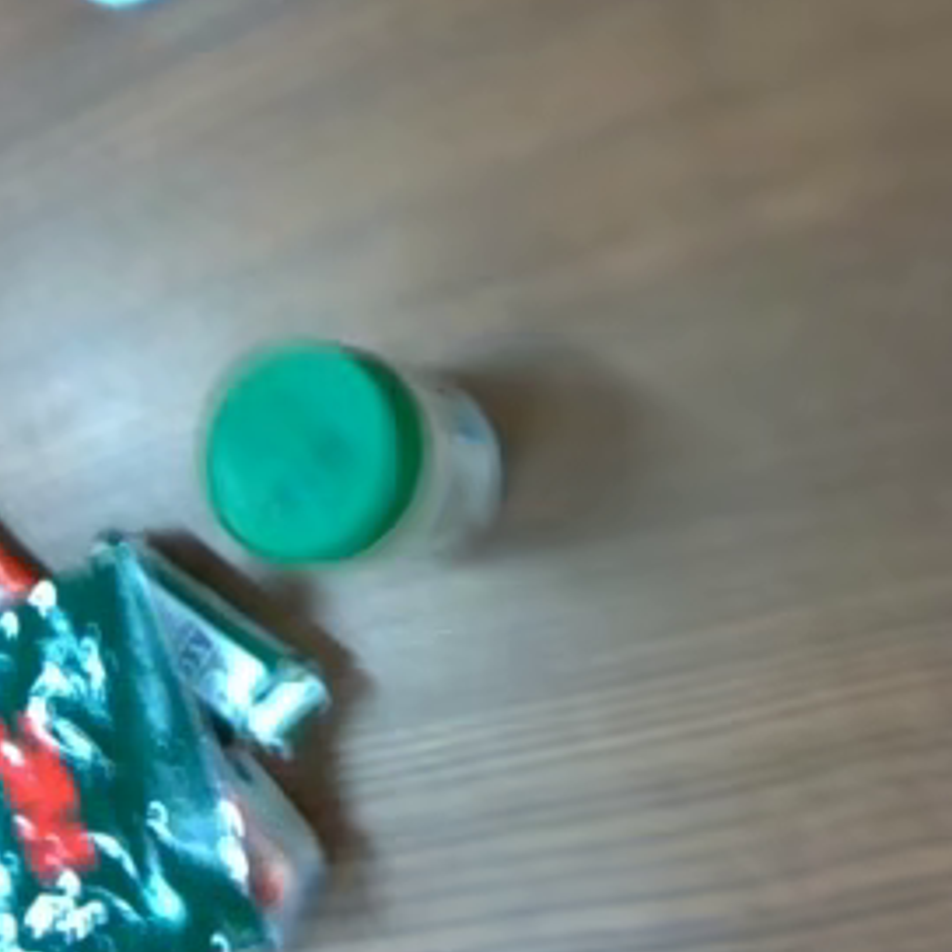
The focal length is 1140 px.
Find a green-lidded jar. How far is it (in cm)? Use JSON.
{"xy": [348, 456], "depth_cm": 31.9}
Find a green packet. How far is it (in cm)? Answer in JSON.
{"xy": [99, 866], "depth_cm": 37.9}
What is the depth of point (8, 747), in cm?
39.3
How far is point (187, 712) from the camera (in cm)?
38.1
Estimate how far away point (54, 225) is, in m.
0.487
